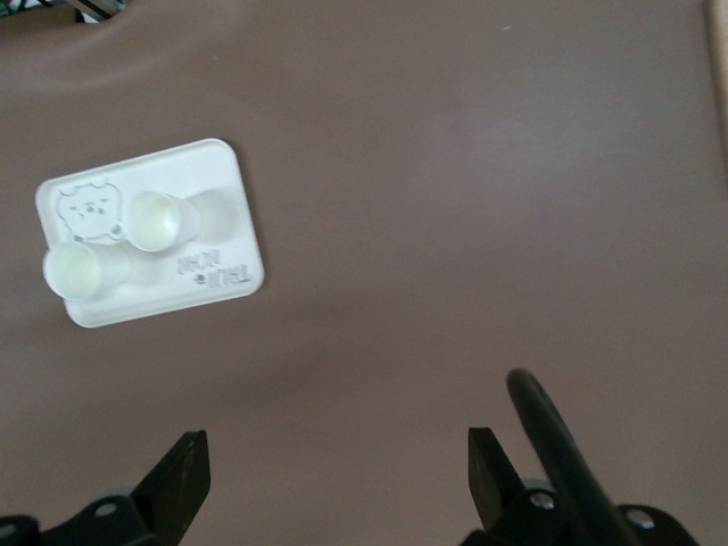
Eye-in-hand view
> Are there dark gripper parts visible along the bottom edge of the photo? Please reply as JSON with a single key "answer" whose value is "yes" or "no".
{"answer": "yes"}
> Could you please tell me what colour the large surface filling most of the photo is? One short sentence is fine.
The surface is brown.
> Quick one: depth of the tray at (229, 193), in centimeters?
60.9 centimeters
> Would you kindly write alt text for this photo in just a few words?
Two small cups on a decorated tray
